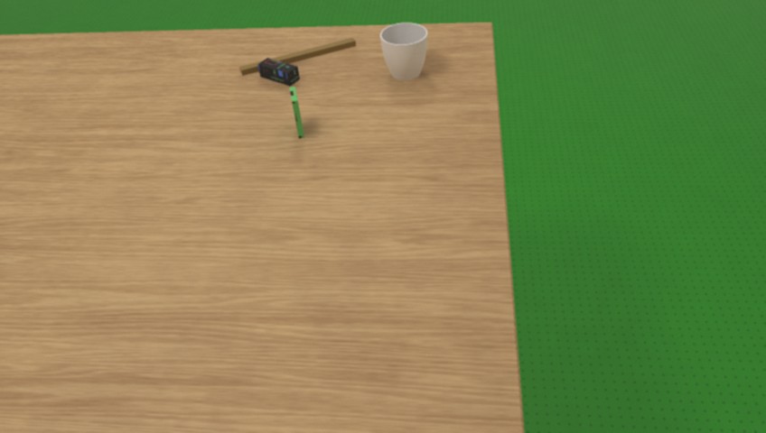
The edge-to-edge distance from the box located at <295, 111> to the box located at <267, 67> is 101 mm.
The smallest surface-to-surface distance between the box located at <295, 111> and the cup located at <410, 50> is 153 mm.
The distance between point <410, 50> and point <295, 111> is 194 mm.
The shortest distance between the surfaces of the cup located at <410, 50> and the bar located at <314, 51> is 92 mm.
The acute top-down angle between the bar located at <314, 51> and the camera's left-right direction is 23°.
